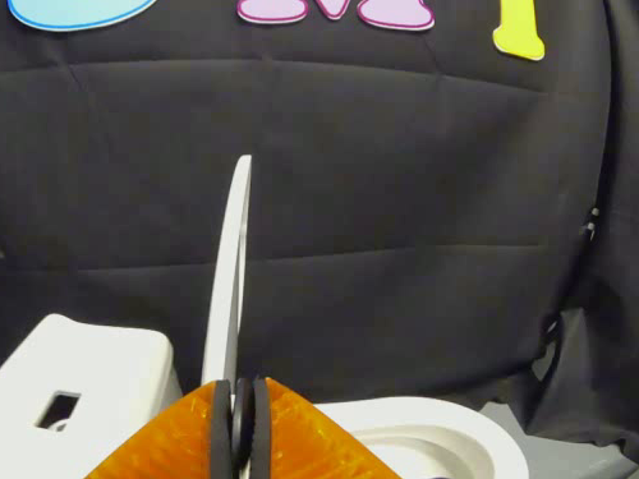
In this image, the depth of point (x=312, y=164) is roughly 73.1 centimeters.
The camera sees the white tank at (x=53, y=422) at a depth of 32.7 centimeters.
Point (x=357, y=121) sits 72.6 centimeters from the camera.
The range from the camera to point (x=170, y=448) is 9.4 centimeters.
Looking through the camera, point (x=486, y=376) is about 112.8 centimeters away.
